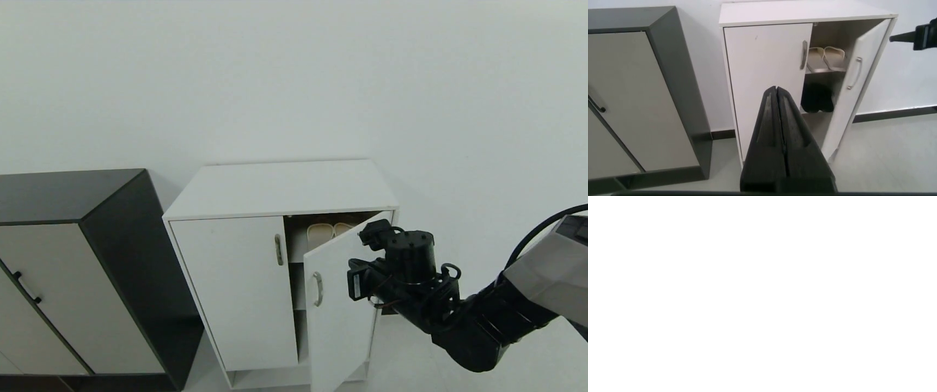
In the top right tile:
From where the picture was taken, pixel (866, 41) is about 20 inches away.
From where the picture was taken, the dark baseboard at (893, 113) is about 49 inches away.
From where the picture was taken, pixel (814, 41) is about 32 inches away.
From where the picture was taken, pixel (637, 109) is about 23 inches away.
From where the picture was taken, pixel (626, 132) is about 25 inches away.
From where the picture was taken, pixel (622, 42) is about 18 inches away.
